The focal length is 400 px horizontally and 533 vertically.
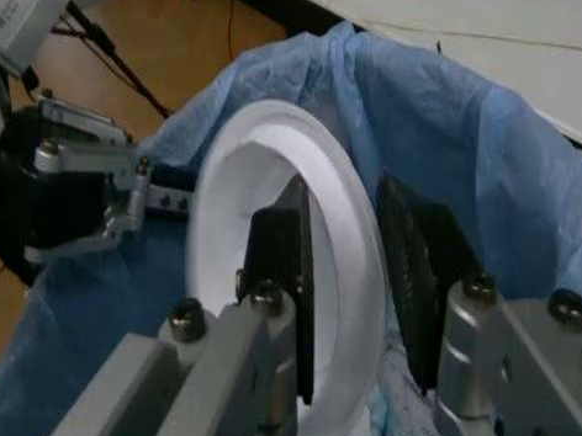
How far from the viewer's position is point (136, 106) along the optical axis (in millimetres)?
1745

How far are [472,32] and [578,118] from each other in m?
0.083

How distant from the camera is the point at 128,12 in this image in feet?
7.319

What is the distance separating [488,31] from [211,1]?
2.086 m

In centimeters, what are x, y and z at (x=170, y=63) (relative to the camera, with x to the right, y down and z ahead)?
(-56.6, -55.2, 187.6)

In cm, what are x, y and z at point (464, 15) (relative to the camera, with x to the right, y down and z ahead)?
(12.2, -10.7, 27.1)

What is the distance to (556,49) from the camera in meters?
0.234

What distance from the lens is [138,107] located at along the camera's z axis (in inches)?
68.25

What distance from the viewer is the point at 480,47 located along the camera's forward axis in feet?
0.818

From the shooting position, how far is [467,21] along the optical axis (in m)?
0.266

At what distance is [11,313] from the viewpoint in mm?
1304

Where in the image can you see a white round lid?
(350,258)

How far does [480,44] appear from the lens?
0.821ft
